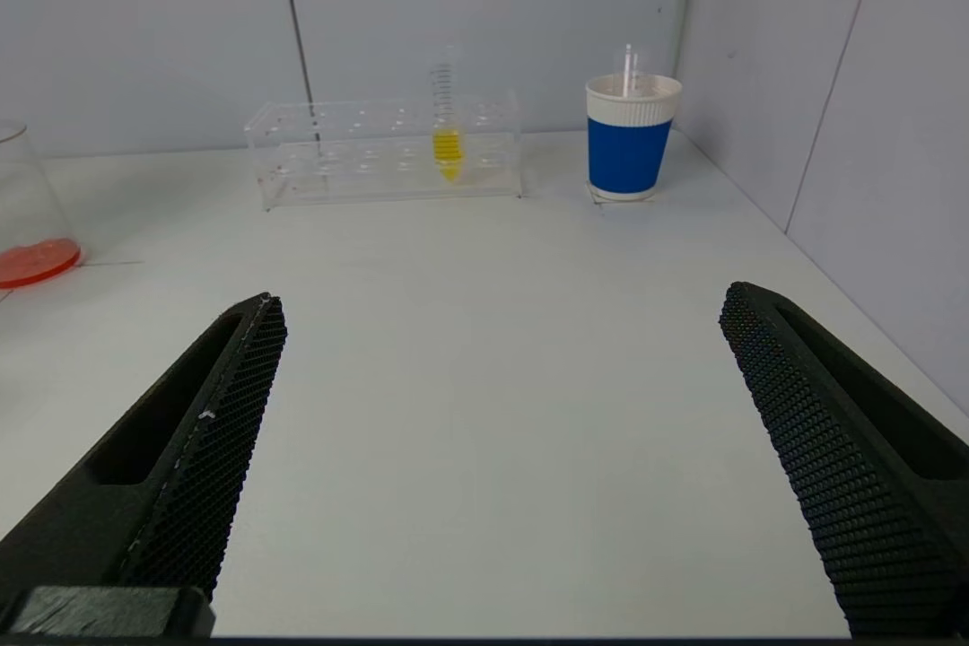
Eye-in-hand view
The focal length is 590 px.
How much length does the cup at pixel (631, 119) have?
101 millimetres
